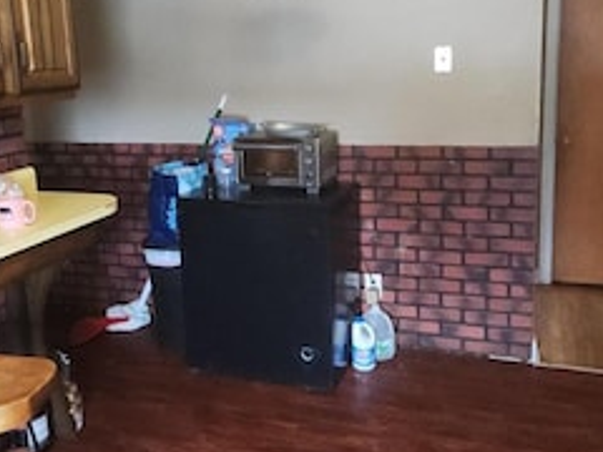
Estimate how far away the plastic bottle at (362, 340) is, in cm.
297.7
